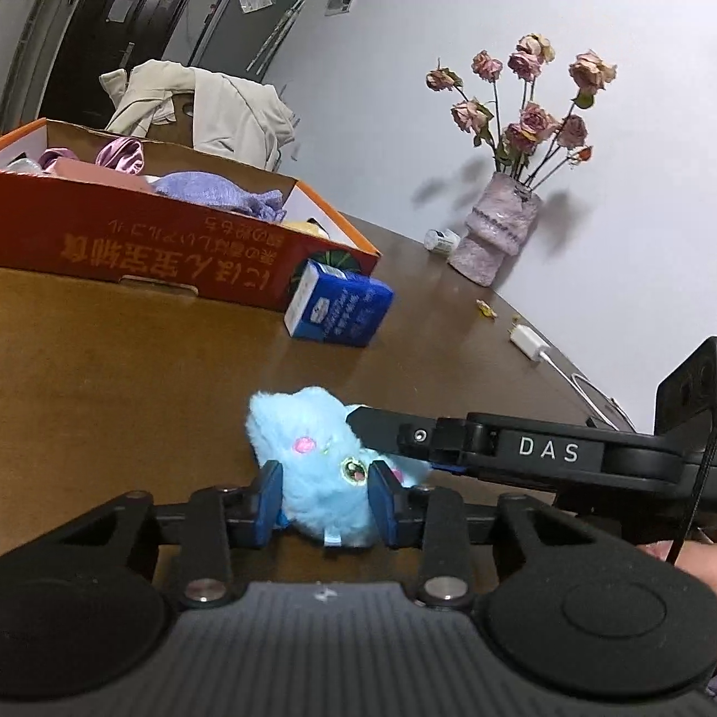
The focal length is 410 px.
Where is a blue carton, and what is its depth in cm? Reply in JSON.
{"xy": [340, 312], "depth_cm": 30.7}
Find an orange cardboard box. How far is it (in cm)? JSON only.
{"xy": [107, 242], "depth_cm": 23.6}
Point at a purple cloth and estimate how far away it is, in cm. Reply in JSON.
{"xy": [212, 191], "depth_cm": 31.9}
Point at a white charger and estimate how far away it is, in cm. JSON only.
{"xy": [526, 340], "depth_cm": 56.8}
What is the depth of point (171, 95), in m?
0.91
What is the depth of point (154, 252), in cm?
25.5
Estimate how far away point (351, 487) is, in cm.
15.2
